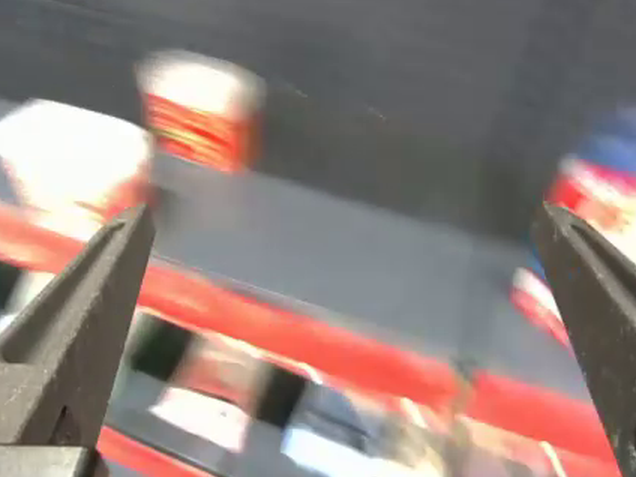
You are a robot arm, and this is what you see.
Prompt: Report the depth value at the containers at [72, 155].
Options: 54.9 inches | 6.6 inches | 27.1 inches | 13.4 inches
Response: 13.4 inches

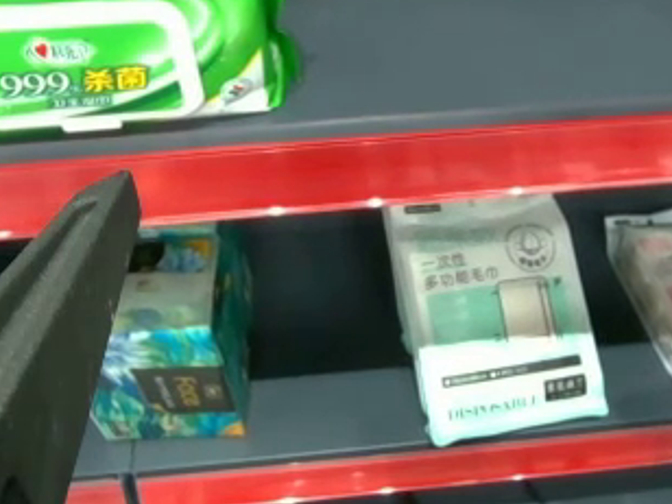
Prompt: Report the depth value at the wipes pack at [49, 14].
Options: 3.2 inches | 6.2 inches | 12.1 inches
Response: 12.1 inches

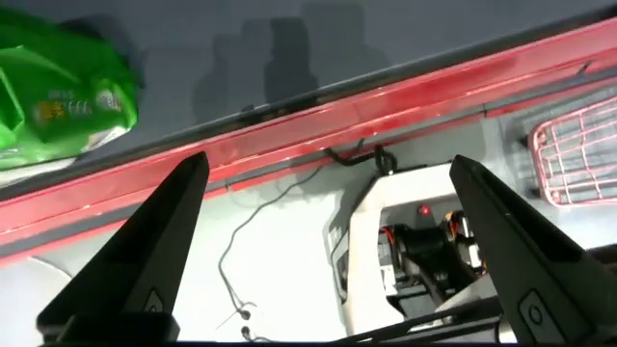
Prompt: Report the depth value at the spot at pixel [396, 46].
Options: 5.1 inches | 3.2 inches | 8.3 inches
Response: 8.3 inches

